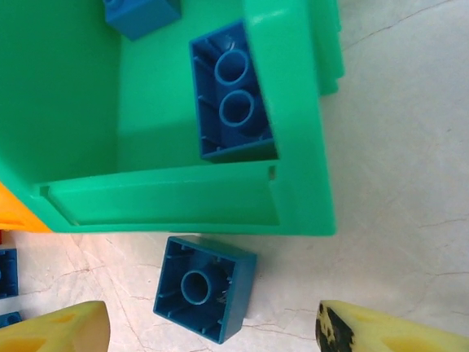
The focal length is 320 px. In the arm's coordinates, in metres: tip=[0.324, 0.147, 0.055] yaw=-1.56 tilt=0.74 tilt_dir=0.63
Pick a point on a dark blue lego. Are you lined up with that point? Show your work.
Dark blue lego: pixel (133, 18)
Spot straight below the gripper: (250, 299)
Offset right in the image ≈ -0.053 m
Offset up in the image ≈ 0.129 m
Image right, in the arm's axes = (cos(yaw), sin(yaw)) = (cos(-1.56), sin(-1.56)) = (0.011, -1.000)
Image up, in the arm's axes = (-sin(yaw), cos(yaw)) = (1.000, 0.011)
Move = offset right · image right + offset up · image up = -0.053 · (0.011, -1.000) + 0.129 · (1.000, 0.011) = (0.128, 0.054) m
Target = tip + move = (0.324, 0.147) + (0.128, 0.054) = (0.452, 0.201) m
Length of the move = √(0.128² + 0.054²) = 0.139 m
Lined up (within 0.02 m)? 0.139 ≥ 0.02, so no
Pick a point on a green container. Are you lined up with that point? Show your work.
Green container: pixel (76, 113)
Spot straight below the gripper: (250, 299)
Offset right in the image ≈ -0.073 m
Offset up in the image ≈ 0.080 m
Image right, in the arm's axes = (cos(yaw), sin(yaw)) = (cos(-1.56), sin(-1.56)) = (0.011, -1.000)
Image up, in the arm's axes = (-sin(yaw), cos(yaw)) = (1.000, 0.011)
Move = offset right · image right + offset up · image up = -0.073 · (0.011, -1.000) + 0.080 · (1.000, 0.011) = (0.079, 0.074) m
Target = tip + move = (0.324, 0.147) + (0.079, 0.074) = (0.403, 0.221) m
Length of the move = √(0.079² + 0.074²) = 0.108 m
Lined up (within 0.02 m)? 0.108 ≥ 0.02, so no
